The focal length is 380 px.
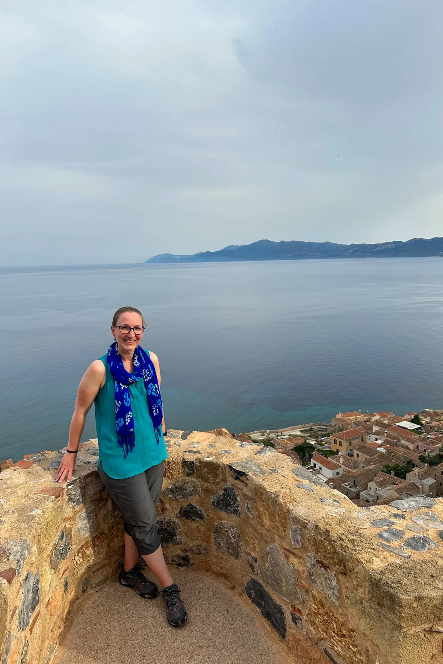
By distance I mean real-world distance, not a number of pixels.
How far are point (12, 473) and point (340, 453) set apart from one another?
80.1 feet

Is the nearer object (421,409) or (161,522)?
(161,522)

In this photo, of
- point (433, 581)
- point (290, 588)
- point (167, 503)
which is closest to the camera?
point (433, 581)

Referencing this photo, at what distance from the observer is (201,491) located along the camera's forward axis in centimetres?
288

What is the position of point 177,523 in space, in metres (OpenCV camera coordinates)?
(-0.35, 1.50, 2.96)

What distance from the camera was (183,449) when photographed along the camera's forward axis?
301cm

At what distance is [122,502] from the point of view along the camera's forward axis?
2.41m

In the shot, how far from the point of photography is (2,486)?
2.52 m

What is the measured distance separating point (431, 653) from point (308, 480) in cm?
112

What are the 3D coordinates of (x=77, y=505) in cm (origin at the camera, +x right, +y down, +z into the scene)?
(-95, 115, 251)

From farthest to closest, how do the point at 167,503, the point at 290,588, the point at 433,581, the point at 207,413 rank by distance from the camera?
the point at 207,413 > the point at 167,503 > the point at 290,588 > the point at 433,581

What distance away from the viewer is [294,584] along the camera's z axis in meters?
2.23

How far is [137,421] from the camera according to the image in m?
2.37

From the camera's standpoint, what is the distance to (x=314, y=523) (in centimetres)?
207

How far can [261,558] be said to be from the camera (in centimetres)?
252

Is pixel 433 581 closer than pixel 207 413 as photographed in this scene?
Yes

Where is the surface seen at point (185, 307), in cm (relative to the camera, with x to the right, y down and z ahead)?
(-621, -428, 6619)

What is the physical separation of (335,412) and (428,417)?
6.55 m

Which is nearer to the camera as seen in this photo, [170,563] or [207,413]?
[170,563]

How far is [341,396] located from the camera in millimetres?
32344

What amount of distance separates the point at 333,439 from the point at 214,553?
2403cm

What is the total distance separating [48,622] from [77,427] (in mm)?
1113

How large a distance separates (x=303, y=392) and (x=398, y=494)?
15303 mm
